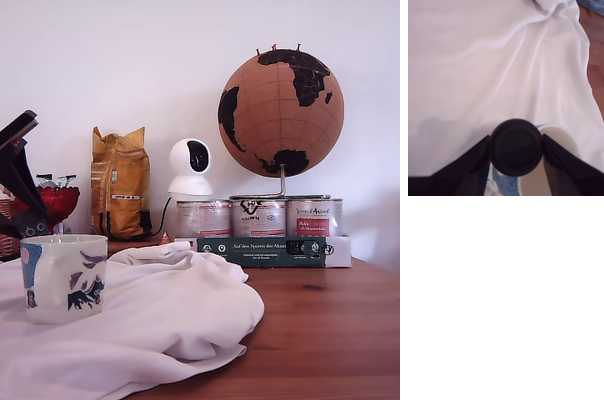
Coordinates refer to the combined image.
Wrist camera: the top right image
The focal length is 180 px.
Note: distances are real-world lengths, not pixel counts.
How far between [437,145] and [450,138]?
0.02 meters

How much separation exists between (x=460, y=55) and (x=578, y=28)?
26.9cm

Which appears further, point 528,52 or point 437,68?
point 528,52

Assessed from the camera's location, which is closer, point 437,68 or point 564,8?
point 437,68

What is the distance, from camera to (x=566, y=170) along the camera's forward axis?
8.3cm

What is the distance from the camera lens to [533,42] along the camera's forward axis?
0.32 metres

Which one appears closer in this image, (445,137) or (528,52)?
(445,137)

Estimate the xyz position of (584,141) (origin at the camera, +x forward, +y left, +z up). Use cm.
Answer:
(34.5, -14.7, -8.1)

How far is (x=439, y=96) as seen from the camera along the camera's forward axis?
0.22 meters

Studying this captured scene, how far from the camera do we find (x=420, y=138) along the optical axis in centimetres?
20.4

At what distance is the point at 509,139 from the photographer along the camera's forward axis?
110mm

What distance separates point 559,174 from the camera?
0.09 m

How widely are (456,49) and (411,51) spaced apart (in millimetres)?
54

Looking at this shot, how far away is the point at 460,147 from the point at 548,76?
195 mm

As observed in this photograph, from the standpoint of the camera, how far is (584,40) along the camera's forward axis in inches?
15.36

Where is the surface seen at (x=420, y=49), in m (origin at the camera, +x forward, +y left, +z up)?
(0.220, 0.101, 0.057)

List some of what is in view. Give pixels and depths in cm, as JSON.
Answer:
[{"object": "grey coffee capsule", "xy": [515, 143], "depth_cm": 11.0}]

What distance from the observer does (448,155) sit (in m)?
0.22
